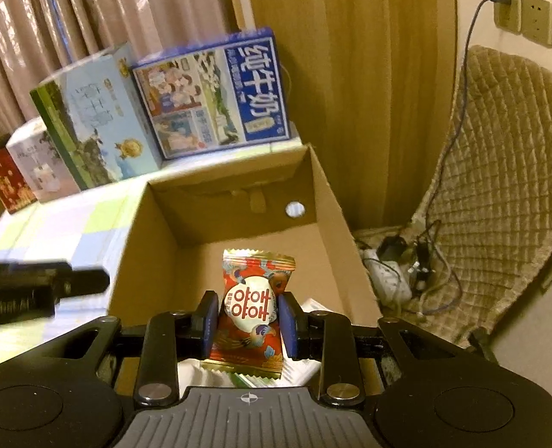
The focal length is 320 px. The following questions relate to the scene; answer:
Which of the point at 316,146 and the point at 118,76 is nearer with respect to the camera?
the point at 118,76

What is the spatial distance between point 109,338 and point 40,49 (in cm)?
167.8

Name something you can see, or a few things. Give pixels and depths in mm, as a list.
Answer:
- red candy packet (251, 311): 132 mm

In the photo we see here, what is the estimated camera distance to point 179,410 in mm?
51

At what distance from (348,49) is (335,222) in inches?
19.39

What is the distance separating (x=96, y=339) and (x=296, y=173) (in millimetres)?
343

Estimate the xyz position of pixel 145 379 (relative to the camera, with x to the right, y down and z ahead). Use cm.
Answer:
(-2.7, 3.3, 5.9)

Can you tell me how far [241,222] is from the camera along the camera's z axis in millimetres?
435

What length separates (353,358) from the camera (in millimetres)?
71

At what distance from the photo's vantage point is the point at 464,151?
2.084ft

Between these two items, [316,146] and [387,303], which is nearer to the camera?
[387,303]

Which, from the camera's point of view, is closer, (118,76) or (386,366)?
(386,366)

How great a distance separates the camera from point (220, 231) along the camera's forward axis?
1.446 ft

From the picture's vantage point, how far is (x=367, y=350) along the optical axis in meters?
0.087

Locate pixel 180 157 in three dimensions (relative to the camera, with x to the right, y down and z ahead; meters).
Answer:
(-0.202, -0.142, 0.653)

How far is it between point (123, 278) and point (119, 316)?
39 mm

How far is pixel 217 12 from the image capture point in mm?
1150

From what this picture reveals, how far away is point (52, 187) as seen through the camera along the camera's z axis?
60.0 centimetres
